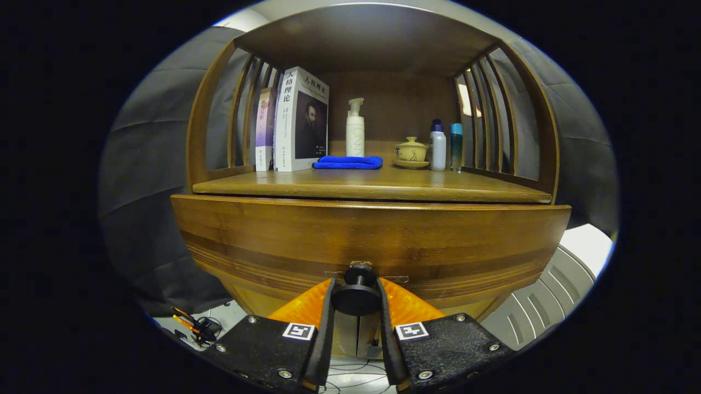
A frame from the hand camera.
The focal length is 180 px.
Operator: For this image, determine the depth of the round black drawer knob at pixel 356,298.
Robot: about 11.4 cm
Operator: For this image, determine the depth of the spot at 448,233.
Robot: about 15.3 cm
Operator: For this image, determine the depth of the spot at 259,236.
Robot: about 17.7 cm
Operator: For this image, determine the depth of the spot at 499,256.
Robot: about 15.8 cm
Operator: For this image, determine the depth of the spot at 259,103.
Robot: about 31.3 cm
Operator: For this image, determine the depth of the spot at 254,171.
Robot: about 36.3 cm
